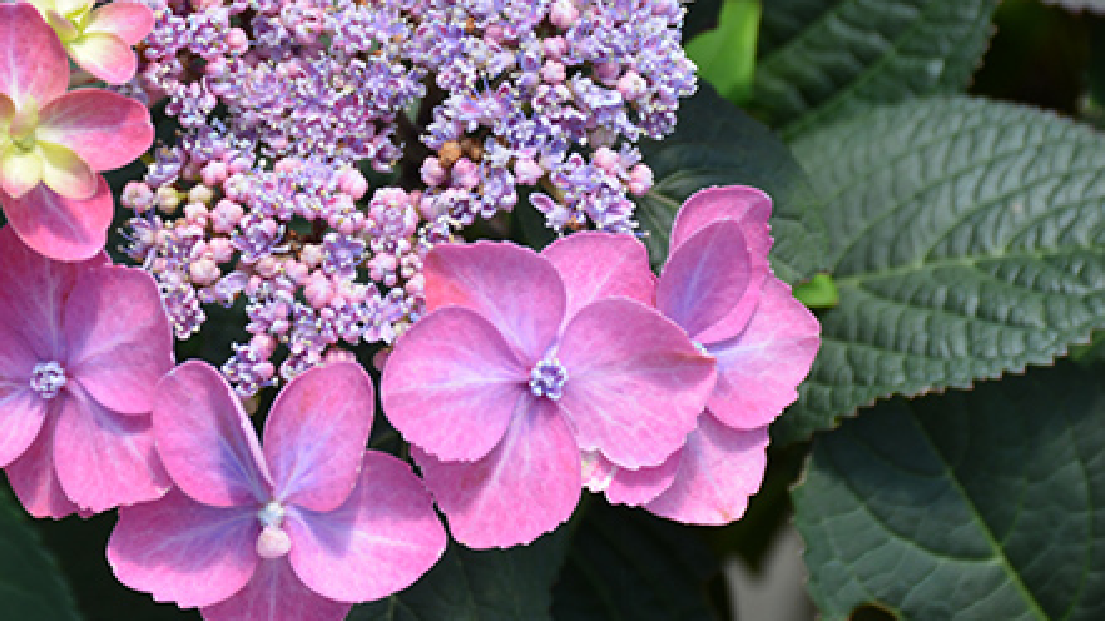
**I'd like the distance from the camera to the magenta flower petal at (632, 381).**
Approx. 26 cm

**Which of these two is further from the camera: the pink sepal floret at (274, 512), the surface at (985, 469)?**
The surface at (985, 469)

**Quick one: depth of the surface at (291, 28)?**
Approx. 28 cm

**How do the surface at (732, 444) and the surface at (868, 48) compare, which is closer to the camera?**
The surface at (732, 444)

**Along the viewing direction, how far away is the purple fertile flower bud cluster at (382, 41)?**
Approx. 27 cm

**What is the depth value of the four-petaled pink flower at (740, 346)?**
Approx. 27 cm

